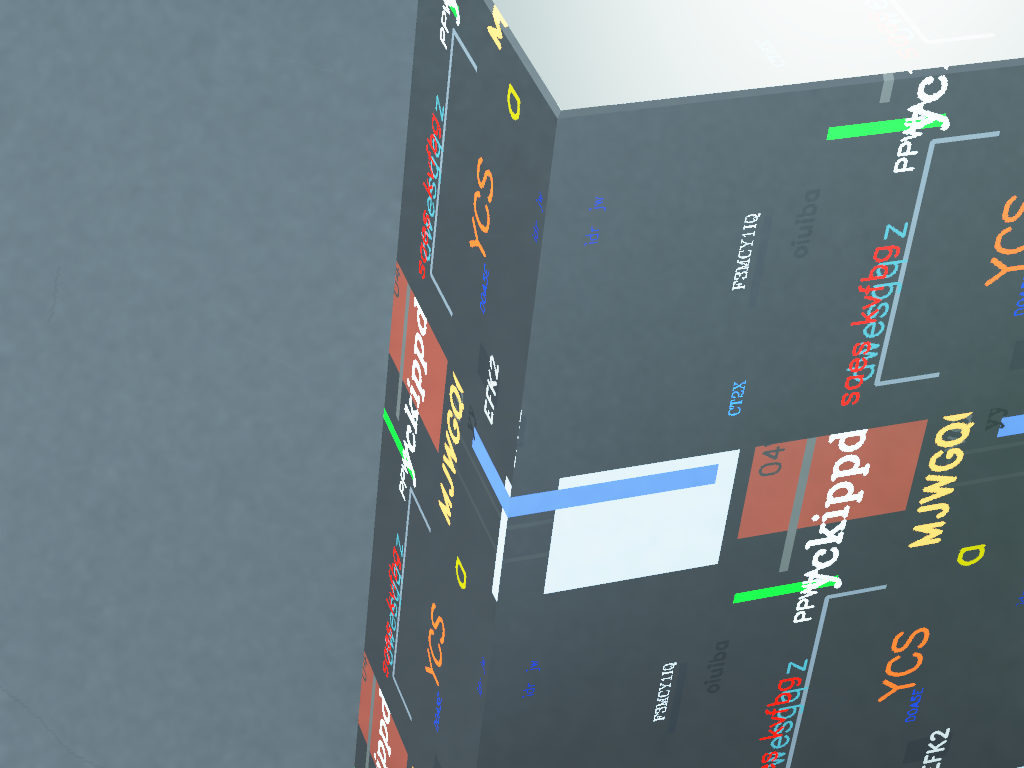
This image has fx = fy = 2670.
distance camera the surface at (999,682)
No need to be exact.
20 inches

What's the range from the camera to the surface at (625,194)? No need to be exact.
16 inches

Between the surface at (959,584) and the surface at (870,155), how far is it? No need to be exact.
4 inches

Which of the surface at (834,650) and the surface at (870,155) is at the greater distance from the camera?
The surface at (834,650)

